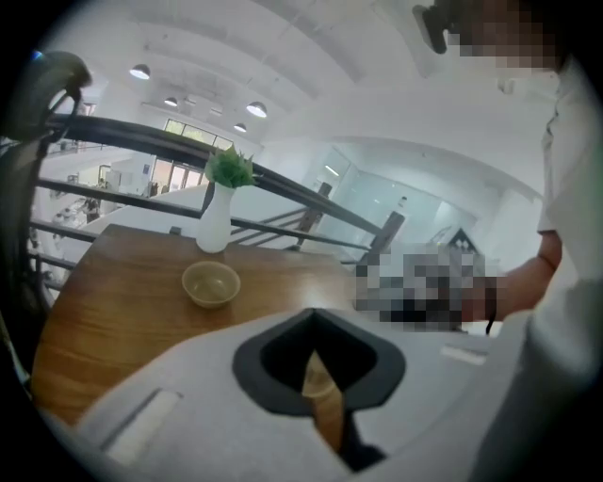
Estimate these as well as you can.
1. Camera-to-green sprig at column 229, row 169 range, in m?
The estimated depth of the green sprig at column 229, row 169 from the camera is 0.29 m.
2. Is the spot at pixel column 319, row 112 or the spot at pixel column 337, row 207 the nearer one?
When the spot at pixel column 319, row 112 and the spot at pixel column 337, row 207 are compared by distance to the camera, the closer is the spot at pixel column 337, row 207.
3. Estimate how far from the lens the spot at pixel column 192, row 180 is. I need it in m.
The spot at pixel column 192, row 180 is at a depth of 4.99 m.
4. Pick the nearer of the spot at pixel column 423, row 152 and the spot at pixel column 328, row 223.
Of the spot at pixel column 423, row 152 and the spot at pixel column 328, row 223, the camera is closer to the spot at pixel column 423, row 152.
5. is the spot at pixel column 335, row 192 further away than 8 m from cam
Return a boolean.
False
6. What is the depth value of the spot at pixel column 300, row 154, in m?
The spot at pixel column 300, row 154 sits 3.41 m from the camera.
